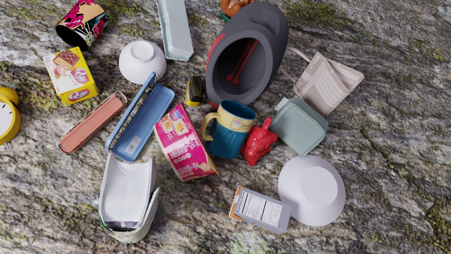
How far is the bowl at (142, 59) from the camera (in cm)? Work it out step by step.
Edges: (118, 63), (166, 63)
Physical size across the line of sight ≈ 11.9 cm
Size in the image = 166 - 118 = 48 px
Focal length ≈ 320 px
Distance = focal length × physical size / size in the image = 320 × 11.9 / 48 = 79.3 cm
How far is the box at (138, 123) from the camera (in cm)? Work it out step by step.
Edges: (162, 85), (116, 156)
Physical size across the line of sight ≈ 19.5 cm
Size in the image = √((162 - 116)² + (156 - 85)²) = 85 px
Distance = focal length × physical size / size in the image = 320 × 19.5 / 85 = 73.4 cm
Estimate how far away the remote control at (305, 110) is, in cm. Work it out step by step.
Edges: (288, 99), (327, 127)
Physical size across the line of sight ≈ 12.4 cm
Size in the image = √((327 - 288)² + (127 - 99)²) = 48 px
Distance = focal length × physical size / size in the image = 320 × 12.4 / 48 = 82.7 cm
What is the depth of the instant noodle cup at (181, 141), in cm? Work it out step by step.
Edges: (179, 101), (218, 174)
Physical size across the line of sight ≈ 17.6 cm
Size in the image = √((218 - 179)² + (174 - 101)²) = 83 px
Distance = focal length × physical size / size in the image = 320 × 17.6 / 83 = 67.9 cm
